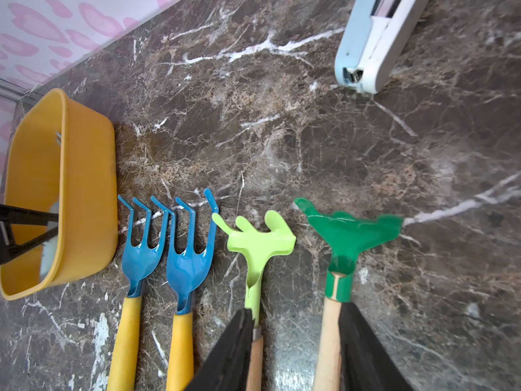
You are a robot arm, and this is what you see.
Along the tool axis, the stapler located at <382, 21> sits beyond the tool tip by 14 centimetres.
The stapler located at <382, 21> is positioned to the gripper's right.
To line up on the stapler located at <382, 21>, the camera view shows the gripper should go up.
